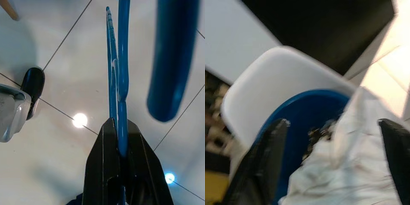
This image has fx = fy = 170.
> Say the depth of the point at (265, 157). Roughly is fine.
8 centimeters
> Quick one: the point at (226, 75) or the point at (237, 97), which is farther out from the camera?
the point at (226, 75)
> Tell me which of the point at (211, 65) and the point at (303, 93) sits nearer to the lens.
the point at (303, 93)
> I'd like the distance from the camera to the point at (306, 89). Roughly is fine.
47 centimeters
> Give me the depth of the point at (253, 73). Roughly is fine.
47 centimeters
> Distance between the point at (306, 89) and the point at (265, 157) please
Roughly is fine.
40 centimeters
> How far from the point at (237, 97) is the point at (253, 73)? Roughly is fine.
8 centimeters
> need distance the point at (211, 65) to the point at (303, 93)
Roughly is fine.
67 centimeters
